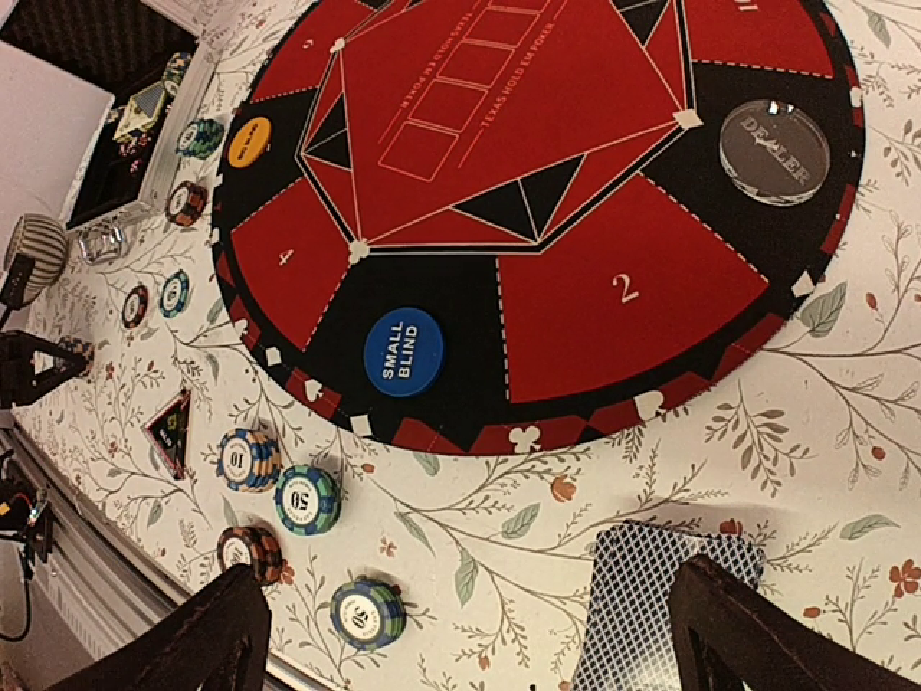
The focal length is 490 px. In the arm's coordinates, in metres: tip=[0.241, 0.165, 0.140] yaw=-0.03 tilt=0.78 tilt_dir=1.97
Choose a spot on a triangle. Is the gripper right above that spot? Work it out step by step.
Triangle: at (544, 186)
Where the gripper would land: (579, 520)
Offset right in the picture ≈ -0.004 m
Offset up in the picture ≈ 0.170 m
Picture right, in the arm's axes = (cos(yaw), sin(yaw)) = (cos(-0.03), sin(-0.03)) = (1.000, -0.030)
Picture up, in the arm's axes = (-sin(yaw), cos(yaw)) = (0.030, 1.000)
Move = offset right * picture right + offset up * picture up = -0.004 * (1.000, -0.030) + 0.170 * (0.030, 1.000) = (0.001, 0.170) m
Goal = tip + move = (0.241, 0.165) + (0.001, 0.170) = (0.242, 0.335) m
Distance to move = sqrt(0.001^2 + 0.170^2) = 0.170 m
Lined up (within 0.02 m)? 0.170 >= 0.02, so no
